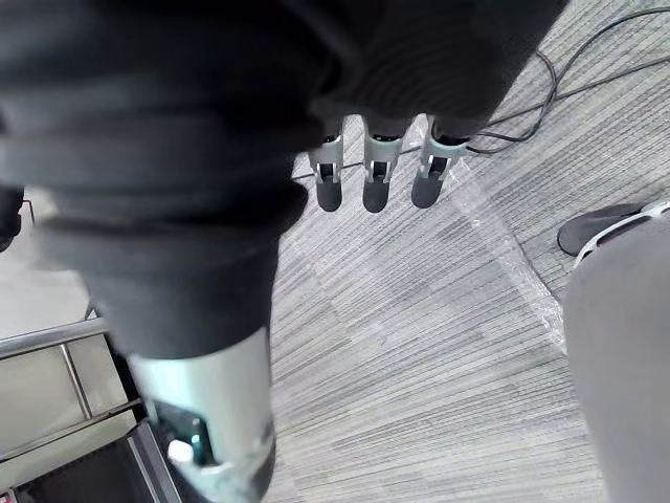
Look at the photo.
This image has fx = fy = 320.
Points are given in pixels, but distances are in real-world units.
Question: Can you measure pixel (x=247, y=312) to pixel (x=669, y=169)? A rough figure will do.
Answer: 612 millimeters

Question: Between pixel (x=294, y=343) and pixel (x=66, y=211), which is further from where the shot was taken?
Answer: Pixel (x=294, y=343)

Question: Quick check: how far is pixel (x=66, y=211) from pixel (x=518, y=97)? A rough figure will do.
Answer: 625 millimeters

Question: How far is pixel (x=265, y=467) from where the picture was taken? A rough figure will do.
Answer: 79 millimeters

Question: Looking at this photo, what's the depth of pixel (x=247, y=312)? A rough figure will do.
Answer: 64 millimeters

